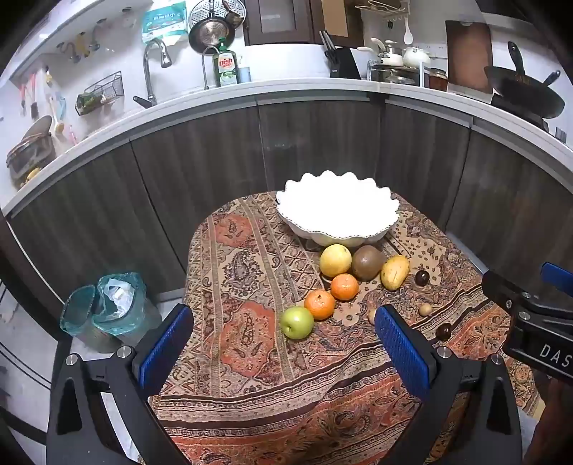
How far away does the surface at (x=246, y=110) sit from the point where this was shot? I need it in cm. 55.1 cm
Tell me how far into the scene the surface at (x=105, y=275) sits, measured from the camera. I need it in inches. 28.1 in
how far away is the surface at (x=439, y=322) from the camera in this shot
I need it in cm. 28.3 cm
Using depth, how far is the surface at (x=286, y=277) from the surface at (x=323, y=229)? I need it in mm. 154 mm
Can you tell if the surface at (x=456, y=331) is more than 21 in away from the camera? no
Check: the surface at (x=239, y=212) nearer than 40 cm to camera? no
